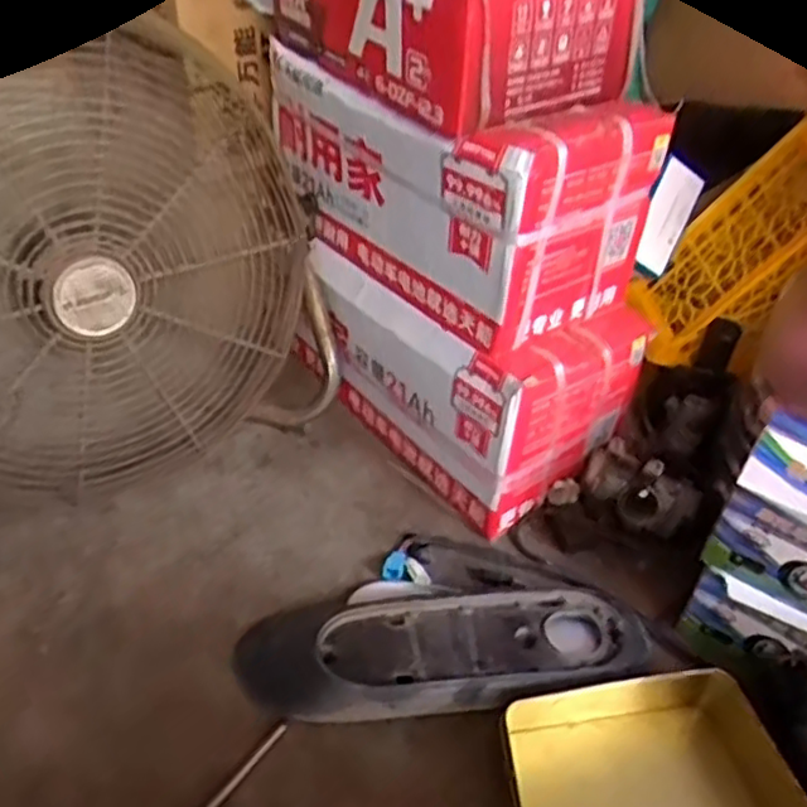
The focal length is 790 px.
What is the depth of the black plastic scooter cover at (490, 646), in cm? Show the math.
Edge pixels: (237, 675), (665, 634)
True span ≈ 38.5 cm
Apparent span = √((665 − 237)² + (675 − 634)²) = 430 px
Distance = focal length × true span ÷ apparent span = 790 × 38.5 ÷ 430 = 70.7 cm
